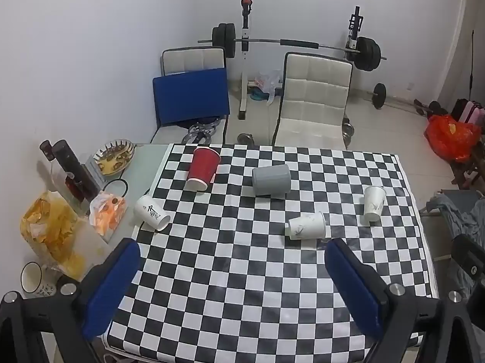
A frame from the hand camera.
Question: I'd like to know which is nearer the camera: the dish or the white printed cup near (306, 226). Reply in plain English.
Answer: Pretty sure it's the white printed cup.

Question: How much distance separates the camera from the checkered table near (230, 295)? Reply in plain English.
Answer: It's about 51.0cm away.

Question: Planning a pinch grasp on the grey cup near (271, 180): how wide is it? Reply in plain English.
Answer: 10.8cm

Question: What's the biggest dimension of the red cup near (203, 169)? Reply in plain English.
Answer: I'd say 13.8cm.

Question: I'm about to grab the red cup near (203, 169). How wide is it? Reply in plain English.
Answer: Around 8.0cm across.

